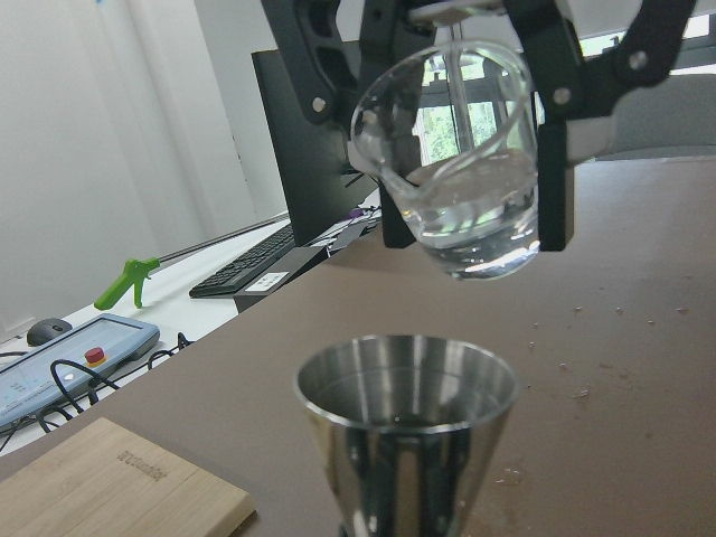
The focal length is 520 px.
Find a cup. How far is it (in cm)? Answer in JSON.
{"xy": [443, 125], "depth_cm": 14.0}
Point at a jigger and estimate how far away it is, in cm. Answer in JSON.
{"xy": [408, 411], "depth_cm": 20.1}
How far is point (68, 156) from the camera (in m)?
2.40
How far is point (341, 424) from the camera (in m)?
0.13
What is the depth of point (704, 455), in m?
0.36
